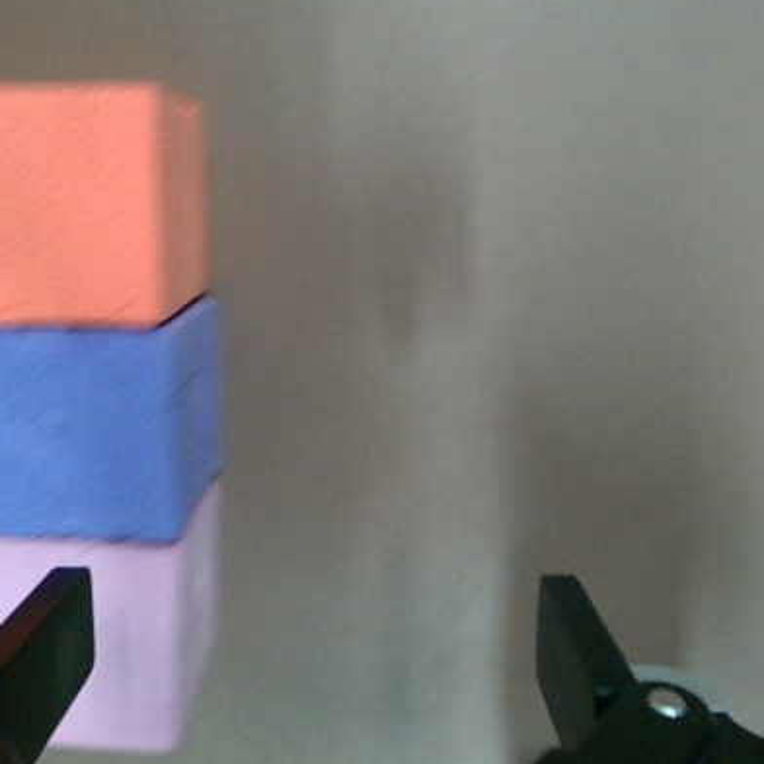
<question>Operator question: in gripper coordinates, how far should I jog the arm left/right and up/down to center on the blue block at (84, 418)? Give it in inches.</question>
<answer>Left by 2.5 in, then up by 1.4 in.</answer>
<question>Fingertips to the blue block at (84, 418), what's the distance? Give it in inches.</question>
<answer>Around 3.2 in.</answer>
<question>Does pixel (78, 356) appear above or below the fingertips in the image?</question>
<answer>Above.</answer>
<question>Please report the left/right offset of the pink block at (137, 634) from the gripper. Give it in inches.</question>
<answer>Left by 2.0 in.</answer>
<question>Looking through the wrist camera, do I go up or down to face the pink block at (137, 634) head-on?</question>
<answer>Down.</answer>
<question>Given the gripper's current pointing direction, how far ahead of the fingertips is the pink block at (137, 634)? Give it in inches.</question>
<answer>Around 1.4 in.</answer>
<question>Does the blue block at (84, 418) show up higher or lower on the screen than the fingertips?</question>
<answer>Higher.</answer>
